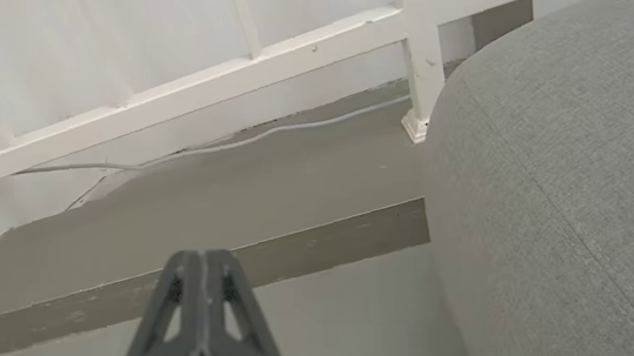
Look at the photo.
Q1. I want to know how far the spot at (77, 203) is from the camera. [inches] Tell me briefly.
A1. The depth of the spot at (77, 203) is 38 in.

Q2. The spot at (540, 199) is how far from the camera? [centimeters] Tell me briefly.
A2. From the lens, the spot at (540, 199) is about 33 cm away.

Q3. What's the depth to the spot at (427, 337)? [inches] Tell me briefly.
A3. Along the camera's viewing axis, the spot at (427, 337) is 26 in out.

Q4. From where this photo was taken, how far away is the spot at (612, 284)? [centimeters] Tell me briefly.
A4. Seen from the camera, the spot at (612, 284) lies at a depth of 27 cm.

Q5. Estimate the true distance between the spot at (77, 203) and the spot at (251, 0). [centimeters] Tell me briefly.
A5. distance from the spot at (77, 203) to the spot at (251, 0) is roughly 46 cm

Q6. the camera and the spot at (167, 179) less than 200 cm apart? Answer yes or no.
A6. Yes

